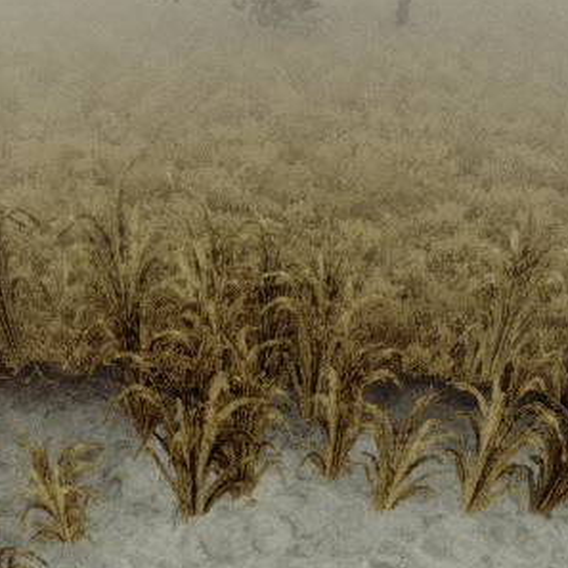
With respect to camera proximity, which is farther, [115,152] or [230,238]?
[115,152]

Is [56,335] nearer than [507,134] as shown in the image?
Yes

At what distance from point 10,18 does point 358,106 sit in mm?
14680

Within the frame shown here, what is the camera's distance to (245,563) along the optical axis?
4461 mm

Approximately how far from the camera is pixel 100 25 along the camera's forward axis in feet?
66.5

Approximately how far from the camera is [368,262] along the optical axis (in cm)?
826

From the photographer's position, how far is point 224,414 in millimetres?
4025

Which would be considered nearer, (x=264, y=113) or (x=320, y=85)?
(x=264, y=113)

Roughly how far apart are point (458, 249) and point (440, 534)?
3969mm

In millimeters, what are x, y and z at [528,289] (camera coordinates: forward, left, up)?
(5933, -2255, -104)

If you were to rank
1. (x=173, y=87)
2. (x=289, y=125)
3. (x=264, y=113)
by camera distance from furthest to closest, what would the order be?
(x=173, y=87)
(x=264, y=113)
(x=289, y=125)

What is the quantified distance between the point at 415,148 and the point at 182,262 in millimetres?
7066

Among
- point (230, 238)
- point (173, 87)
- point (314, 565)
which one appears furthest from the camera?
point (173, 87)

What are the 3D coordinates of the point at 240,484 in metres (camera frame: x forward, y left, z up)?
(4.44, 0.34, -1.53)

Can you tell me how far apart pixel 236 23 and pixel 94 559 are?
19600 mm

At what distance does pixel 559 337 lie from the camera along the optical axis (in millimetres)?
6517

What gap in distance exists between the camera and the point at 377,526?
190 inches

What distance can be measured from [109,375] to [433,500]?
11.2 feet

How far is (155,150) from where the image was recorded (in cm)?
1117

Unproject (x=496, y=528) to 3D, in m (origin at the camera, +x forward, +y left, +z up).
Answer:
(4.88, -1.74, -2.02)

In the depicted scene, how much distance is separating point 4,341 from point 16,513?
1.88 meters

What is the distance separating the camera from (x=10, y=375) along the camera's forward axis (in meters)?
6.11

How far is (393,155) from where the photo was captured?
34.4 ft
